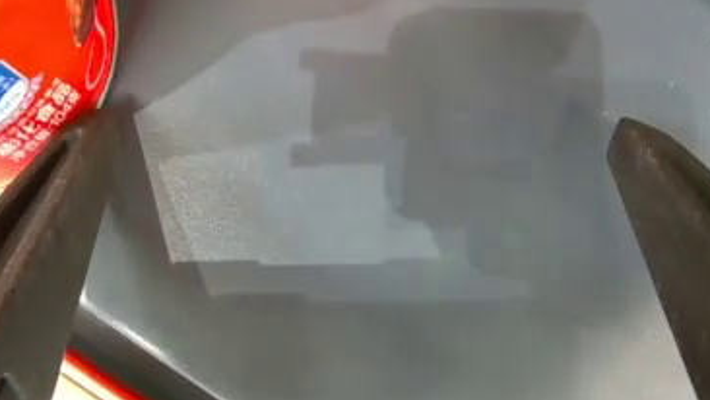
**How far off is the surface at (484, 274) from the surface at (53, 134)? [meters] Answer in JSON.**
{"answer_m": 0.089}

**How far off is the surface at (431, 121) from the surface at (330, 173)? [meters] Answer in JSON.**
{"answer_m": 0.024}

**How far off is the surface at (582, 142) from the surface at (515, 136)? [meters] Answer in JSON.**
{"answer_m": 0.016}

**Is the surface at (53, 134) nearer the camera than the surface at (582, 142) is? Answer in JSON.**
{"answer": true}

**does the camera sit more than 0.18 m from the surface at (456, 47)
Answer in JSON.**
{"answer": false}

